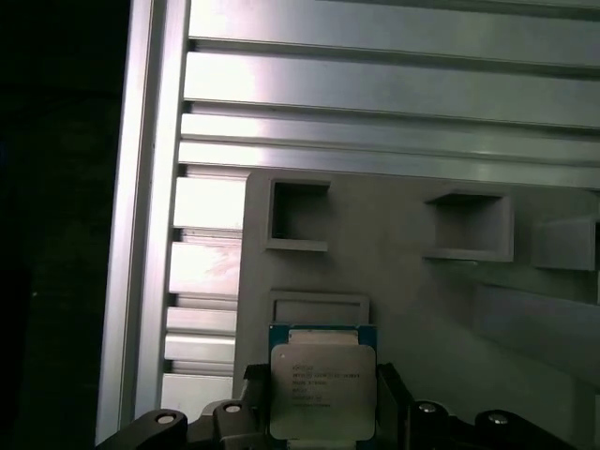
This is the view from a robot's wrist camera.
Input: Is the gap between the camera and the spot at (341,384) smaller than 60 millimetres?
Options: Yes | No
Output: No
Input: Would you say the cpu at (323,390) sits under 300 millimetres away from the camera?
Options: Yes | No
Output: Yes
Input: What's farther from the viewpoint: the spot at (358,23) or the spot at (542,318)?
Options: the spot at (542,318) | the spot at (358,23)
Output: the spot at (358,23)
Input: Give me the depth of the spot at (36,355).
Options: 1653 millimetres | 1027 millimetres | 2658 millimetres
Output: 1027 millimetres
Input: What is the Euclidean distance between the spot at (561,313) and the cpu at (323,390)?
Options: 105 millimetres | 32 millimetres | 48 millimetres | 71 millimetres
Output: 105 millimetres
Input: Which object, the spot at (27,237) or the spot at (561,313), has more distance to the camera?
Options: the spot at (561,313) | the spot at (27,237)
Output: the spot at (27,237)
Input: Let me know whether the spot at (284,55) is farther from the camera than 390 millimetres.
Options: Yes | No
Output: No
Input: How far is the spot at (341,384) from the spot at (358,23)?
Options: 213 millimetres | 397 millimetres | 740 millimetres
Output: 213 millimetres
